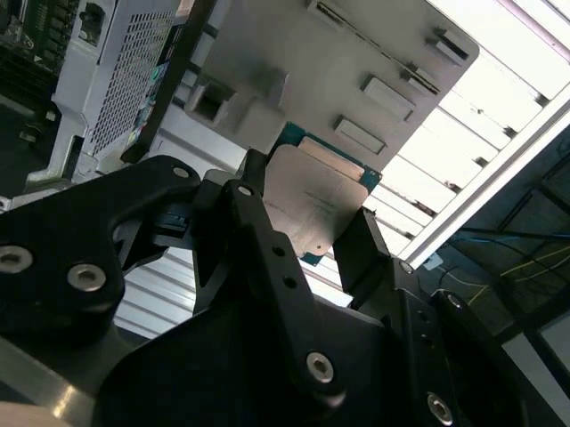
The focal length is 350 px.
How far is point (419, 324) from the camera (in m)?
0.09
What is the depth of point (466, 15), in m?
0.32
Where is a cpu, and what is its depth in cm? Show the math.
Position in the image: (316, 200)
Opposite edges: (267, 165), (349, 222)
Size in pixels = sqrt((349 - 267)^2 + (222 - 165)^2) = 100 px
Actual size ≈ 4.2 cm
Distance = focal length * actual size / size in pixels = 350 * 4.2 / 100 = 14.7 cm
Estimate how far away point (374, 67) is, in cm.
33.5
